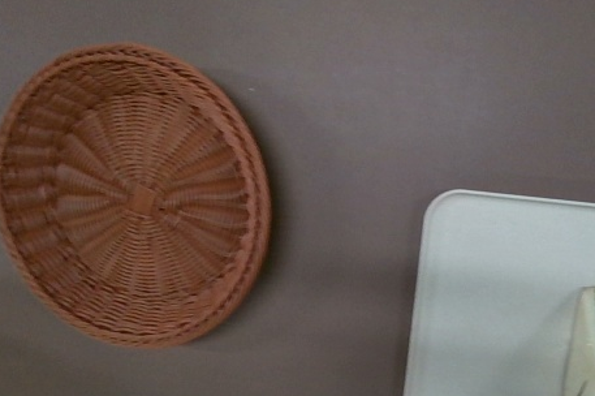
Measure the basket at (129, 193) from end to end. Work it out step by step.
Real size ≈ 28.9 cm
Endpoints: (52, 63), (211, 329)
Size in the image = sqrt((211 - 52)^2 + (329 - 63)^2) = 310 px
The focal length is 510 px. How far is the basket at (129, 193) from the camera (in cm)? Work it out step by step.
Depth = focal length * real size / size in the image = 510 * 28.9 / 310 = 47.5 cm
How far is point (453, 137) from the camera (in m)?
0.490
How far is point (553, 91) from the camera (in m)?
0.470
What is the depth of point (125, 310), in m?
0.541
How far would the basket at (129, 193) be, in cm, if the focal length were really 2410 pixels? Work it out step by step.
Depth = focal length * real size / size in the image = 2410 * 28.9 / 310 = 224.7 cm
